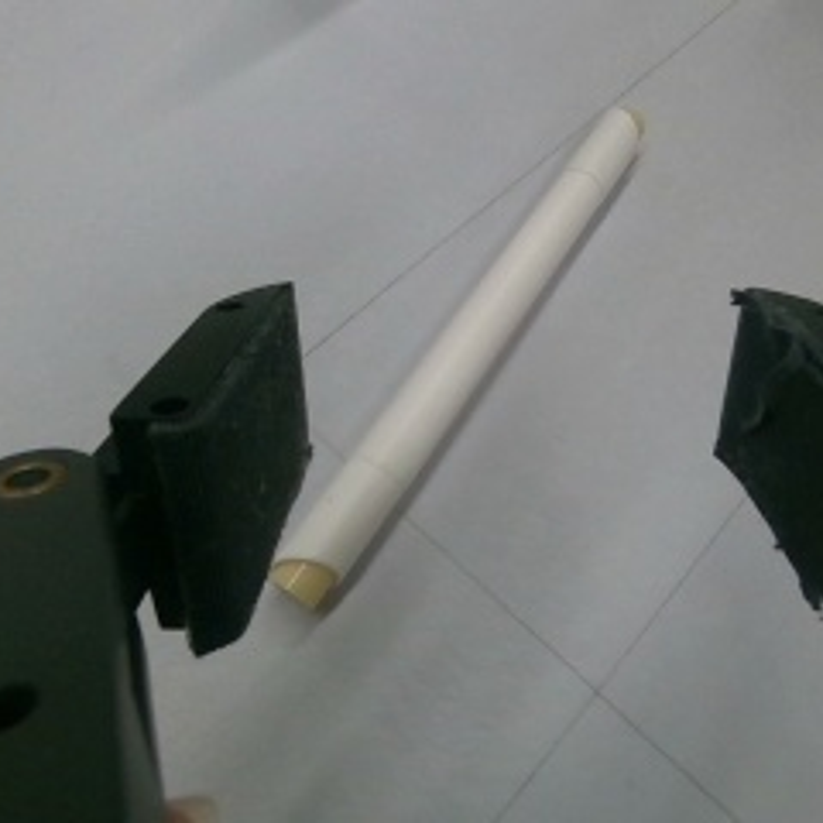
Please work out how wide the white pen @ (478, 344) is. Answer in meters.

0.012 m

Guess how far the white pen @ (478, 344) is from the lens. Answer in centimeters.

16.4 cm

